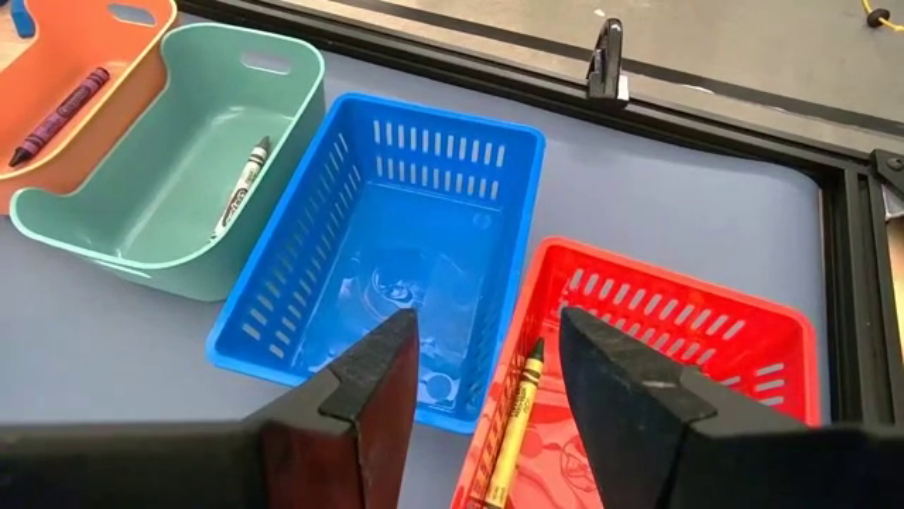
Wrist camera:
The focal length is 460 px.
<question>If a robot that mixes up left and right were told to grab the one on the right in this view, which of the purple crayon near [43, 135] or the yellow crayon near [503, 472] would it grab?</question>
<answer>The purple crayon</answer>
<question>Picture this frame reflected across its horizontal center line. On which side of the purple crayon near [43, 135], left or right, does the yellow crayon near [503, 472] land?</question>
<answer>Right</answer>
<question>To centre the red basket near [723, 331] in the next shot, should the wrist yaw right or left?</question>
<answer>Right</answer>
